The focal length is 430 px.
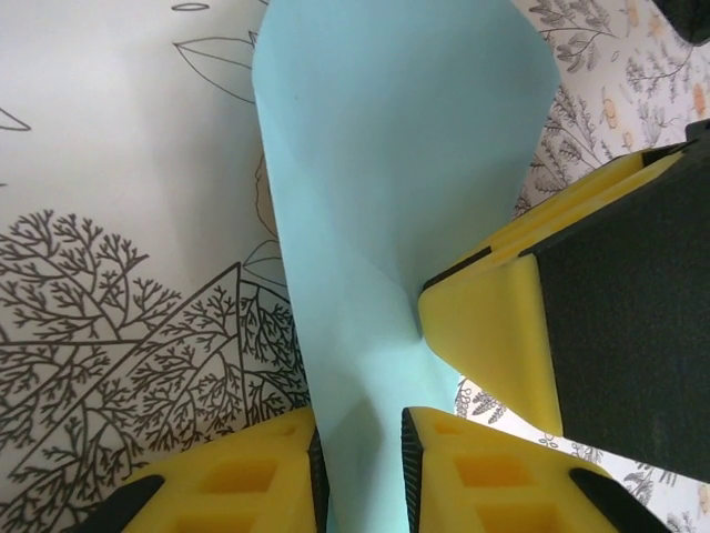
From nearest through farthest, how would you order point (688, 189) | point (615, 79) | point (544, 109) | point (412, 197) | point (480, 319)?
point (688, 189) < point (480, 319) < point (412, 197) < point (544, 109) < point (615, 79)

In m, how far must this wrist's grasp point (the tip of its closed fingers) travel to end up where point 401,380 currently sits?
0.018

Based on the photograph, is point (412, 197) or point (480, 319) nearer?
point (480, 319)

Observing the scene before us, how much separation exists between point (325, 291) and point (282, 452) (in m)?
0.037

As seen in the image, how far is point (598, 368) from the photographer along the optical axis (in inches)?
2.89

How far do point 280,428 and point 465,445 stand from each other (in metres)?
0.033

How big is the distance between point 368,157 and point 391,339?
0.152 ft

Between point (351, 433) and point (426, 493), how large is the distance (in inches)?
1.22

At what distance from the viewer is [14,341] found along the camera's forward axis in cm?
6.8

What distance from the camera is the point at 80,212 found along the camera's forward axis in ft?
0.245

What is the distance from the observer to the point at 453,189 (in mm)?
129

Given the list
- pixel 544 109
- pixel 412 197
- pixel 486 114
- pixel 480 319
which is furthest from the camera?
pixel 544 109

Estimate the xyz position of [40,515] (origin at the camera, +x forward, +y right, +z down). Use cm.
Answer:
(6.9, -5.1, 4.0)

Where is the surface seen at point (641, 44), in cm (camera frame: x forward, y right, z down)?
(22.5, 14.9, -11.7)

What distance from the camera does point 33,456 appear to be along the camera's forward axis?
6.9cm

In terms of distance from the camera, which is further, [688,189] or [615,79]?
[615,79]

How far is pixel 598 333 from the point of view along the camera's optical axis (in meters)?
0.072

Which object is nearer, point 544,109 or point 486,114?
point 486,114

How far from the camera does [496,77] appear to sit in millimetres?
144

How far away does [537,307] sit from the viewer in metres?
0.076

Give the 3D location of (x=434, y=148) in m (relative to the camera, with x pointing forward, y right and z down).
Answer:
(0.126, 0.022, -0.035)

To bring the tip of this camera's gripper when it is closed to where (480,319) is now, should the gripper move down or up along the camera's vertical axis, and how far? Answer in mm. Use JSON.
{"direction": "up", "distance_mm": 24}

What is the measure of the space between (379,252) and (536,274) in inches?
1.73

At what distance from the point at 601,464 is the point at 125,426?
171 millimetres

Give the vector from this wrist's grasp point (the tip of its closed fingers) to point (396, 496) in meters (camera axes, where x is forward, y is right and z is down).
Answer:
(0.010, 0.007, 0.021)

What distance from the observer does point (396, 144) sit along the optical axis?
0.117 m

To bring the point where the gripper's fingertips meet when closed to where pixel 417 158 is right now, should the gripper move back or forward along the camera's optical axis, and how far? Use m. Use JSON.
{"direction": "forward", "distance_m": 0.028}
